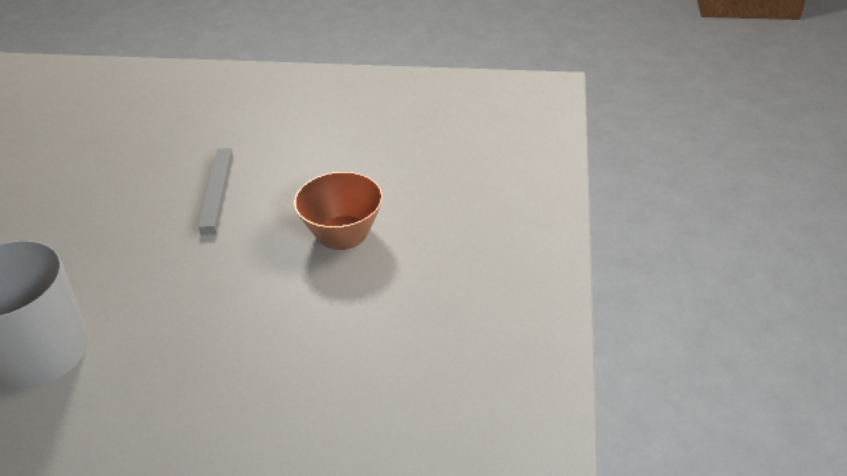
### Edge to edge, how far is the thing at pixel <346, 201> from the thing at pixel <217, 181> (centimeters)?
About 10.7 cm.

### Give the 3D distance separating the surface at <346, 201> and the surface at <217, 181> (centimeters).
About 17.2 cm.

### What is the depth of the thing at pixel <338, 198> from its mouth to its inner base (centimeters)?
About 5.0 cm.

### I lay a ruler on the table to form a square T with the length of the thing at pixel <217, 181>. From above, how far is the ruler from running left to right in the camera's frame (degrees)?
About 1 degree.

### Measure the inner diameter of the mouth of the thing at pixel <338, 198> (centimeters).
About 9.6 cm.

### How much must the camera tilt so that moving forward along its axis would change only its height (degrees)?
About 48 degrees.

